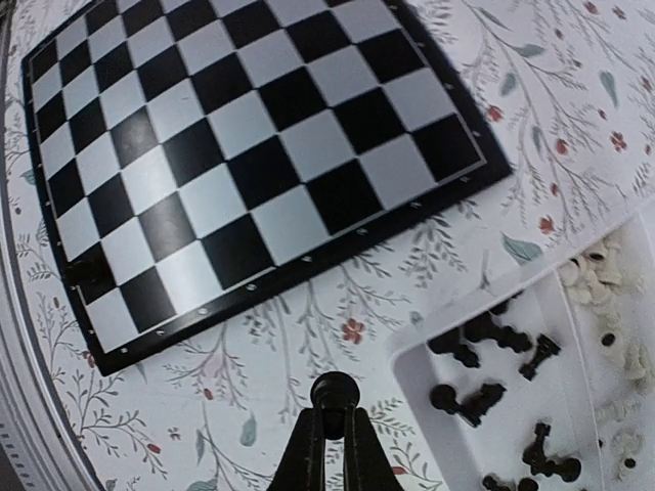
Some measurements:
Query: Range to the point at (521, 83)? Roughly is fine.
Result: From the lens, the point at (521, 83) is about 19 cm away.
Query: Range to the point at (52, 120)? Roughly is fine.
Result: From the lens, the point at (52, 120) is about 19 cm away.
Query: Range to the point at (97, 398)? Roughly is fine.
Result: From the lens, the point at (97, 398) is about 20 cm away.
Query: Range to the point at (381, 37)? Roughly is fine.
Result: From the lens, the point at (381, 37) is about 18 cm away.
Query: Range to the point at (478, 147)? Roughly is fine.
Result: From the lens, the point at (478, 147) is about 18 cm away.
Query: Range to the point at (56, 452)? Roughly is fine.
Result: From the lens, the point at (56, 452) is about 20 cm away.
